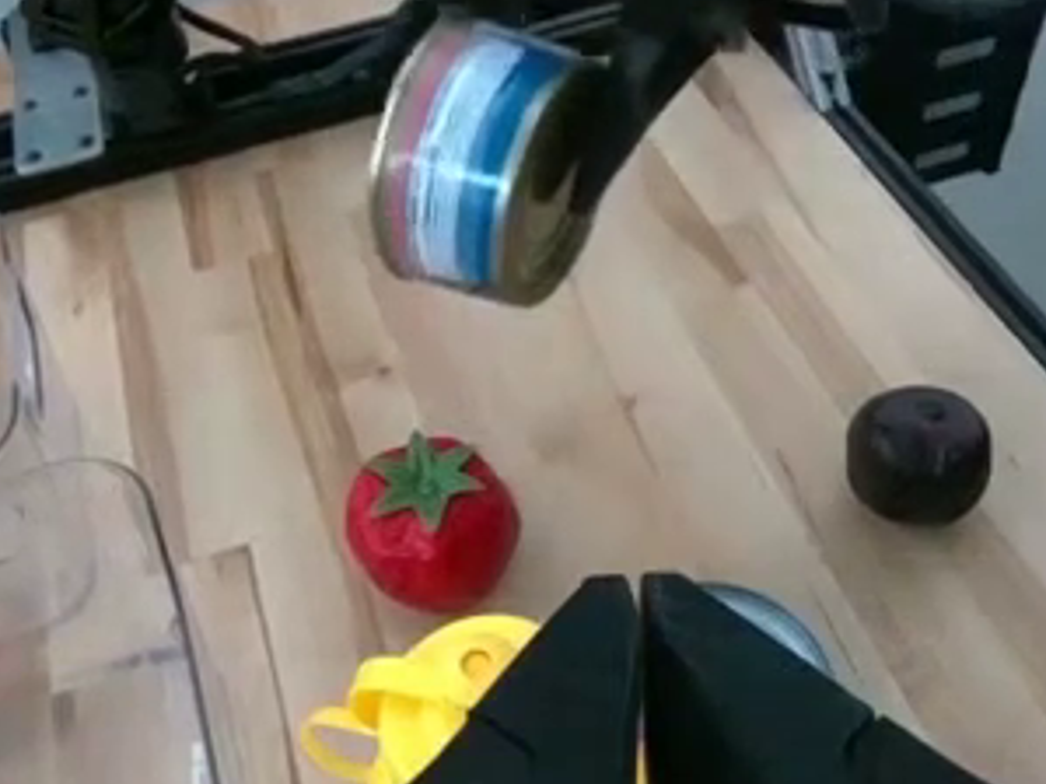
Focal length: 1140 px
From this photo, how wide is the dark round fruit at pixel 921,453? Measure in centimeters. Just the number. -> 5.4
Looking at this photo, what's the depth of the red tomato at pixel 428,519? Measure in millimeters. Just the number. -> 416
